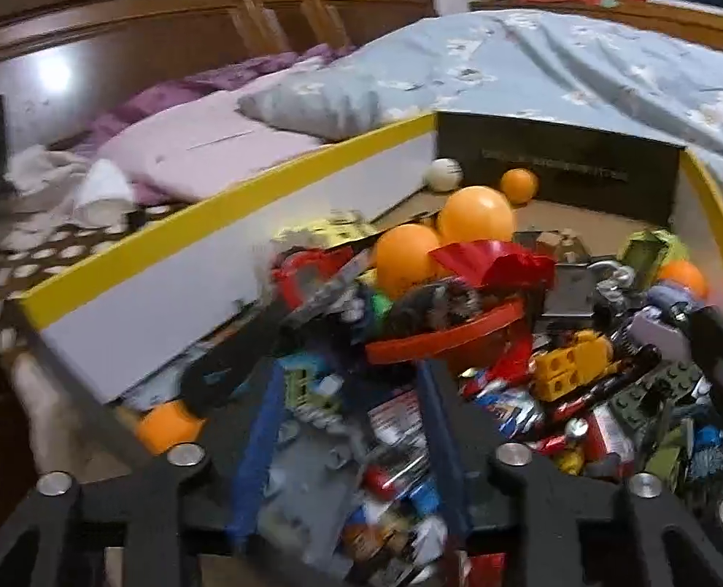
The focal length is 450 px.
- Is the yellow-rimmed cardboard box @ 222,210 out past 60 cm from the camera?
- No.
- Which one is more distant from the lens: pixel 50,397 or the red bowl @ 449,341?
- Pixel 50,397.
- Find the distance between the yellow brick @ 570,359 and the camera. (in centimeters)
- Around 14.4 cm.
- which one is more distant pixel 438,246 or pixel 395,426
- Pixel 438,246.
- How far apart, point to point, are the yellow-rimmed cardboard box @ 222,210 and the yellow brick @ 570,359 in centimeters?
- Around 23.6 cm.
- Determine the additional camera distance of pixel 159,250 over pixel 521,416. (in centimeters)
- Around 11.7 cm.
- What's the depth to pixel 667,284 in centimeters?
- Around 20.2 cm.
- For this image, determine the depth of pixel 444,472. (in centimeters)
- Around 8.6 cm.
